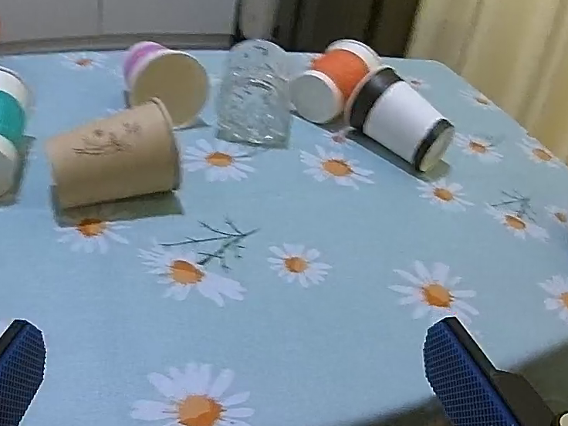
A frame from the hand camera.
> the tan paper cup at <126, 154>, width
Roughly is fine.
About 6 centimeters across.
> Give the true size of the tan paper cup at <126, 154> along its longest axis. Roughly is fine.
Probably 9 centimeters.
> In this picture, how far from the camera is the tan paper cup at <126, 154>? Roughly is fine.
Approximately 32 centimeters.
